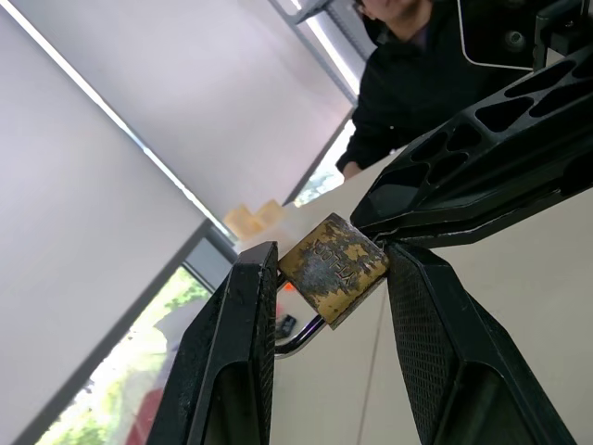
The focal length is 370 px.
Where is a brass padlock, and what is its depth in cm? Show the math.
Location: (334, 266)
Edges: (304, 297), (364, 237)
Size in the image = √((364 − 304)² + (297 − 237)²) = 85 px
True size ≈ 2.4 cm
Distance = focal length × true size / size in the image = 370 × 2.4 / 85 = 10.4 cm
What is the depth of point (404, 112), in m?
0.937
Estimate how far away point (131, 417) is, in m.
0.371
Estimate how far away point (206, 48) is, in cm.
110.4
